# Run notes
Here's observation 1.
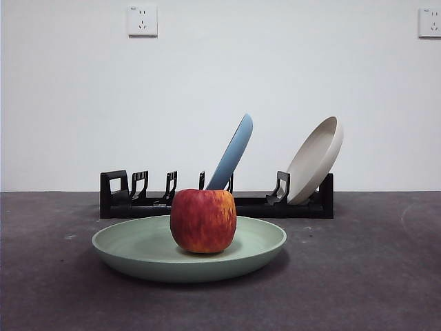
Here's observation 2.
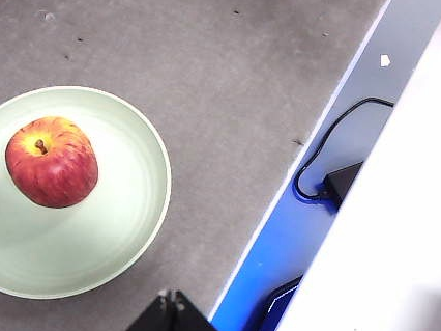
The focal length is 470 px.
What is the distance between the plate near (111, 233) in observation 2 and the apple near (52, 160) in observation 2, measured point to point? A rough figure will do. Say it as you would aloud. Eight centimetres
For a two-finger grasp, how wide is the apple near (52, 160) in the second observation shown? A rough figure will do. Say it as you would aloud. Seven centimetres
